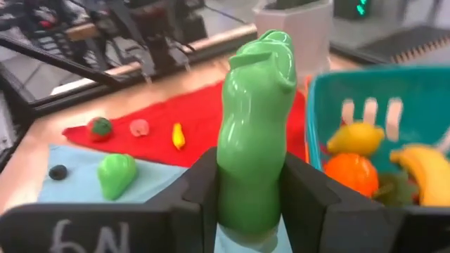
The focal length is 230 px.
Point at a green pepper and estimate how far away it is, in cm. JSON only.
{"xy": [254, 126], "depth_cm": 8.3}
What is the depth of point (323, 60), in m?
0.433
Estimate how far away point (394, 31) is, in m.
2.509
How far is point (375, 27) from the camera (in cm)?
268.5
